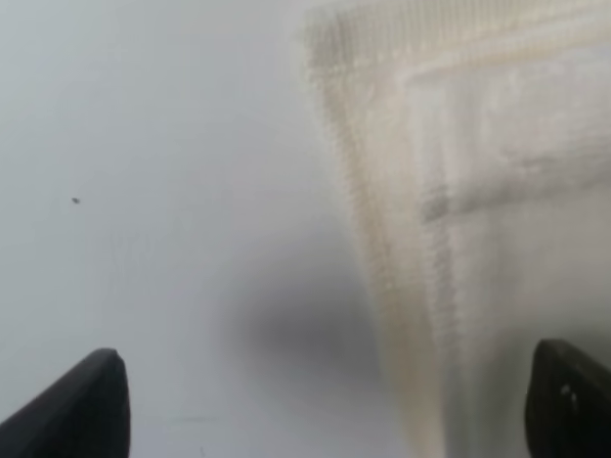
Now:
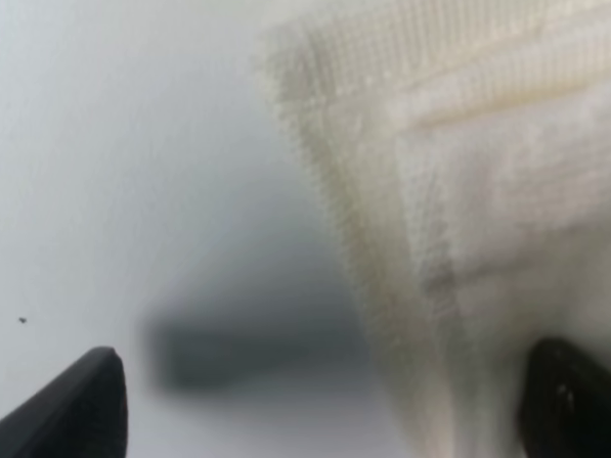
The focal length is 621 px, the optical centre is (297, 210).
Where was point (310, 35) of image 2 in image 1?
[340, 16]
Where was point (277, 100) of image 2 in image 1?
[309, 65]
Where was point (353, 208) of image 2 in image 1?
[358, 161]
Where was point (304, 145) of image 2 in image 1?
[325, 105]
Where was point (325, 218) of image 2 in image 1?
[335, 168]
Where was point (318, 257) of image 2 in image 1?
[325, 202]
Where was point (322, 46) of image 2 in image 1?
[348, 25]
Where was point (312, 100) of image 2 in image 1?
[335, 69]
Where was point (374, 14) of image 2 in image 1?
[391, 4]
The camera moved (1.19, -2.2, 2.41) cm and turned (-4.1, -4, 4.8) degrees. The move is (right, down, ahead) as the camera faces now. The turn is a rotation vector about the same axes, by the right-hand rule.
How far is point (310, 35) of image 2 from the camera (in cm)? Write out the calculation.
In image 1: (340, 16)
Lens distortion: small
Corrected for the turn = (340, 16) rotated by (4.1, 4, -4.8) degrees = (367, -40)
Disparity in y = -40 − 35 = -75 px
Pixels from centre = -40 − 210 = -250 px
Depth = (focal length × move down − pixels from centre × move ahead) / disparity = (621 × (-2.2) − (-250) × 2.41) / (-75) = (-1366.2 − (-602.5)) / (-75) = -763.7 / (-75) = 10.2 cm
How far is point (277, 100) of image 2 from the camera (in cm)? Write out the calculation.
In image 1: (309, 65)
Lens distortion: small
Corrected for the turn = (309, 65) rotated by (4.1, 4, -4.8) degrees = (339, 14)
Disparity in y = 14 − 100 = -86 px
Pixels from centre = 14 − 210 = -196 px
Depth = (focal length × move down − pixels from centre × move ahead) / disparity = (621 × (-2.2) − (-196) × 2.41) / (-86) = (-1366.2 − (-472.36)) / (-86) = -893.84 / (-86) = 10.4 cm
